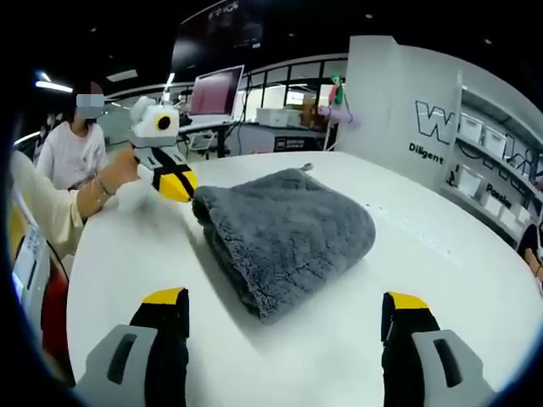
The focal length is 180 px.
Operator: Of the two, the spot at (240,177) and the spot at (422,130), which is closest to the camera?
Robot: The spot at (240,177).
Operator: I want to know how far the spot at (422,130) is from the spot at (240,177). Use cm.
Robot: Approx. 250.8cm.
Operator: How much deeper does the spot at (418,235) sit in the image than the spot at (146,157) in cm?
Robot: Approx. 9.7cm.
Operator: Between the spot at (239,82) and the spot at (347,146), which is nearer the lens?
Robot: The spot at (239,82).
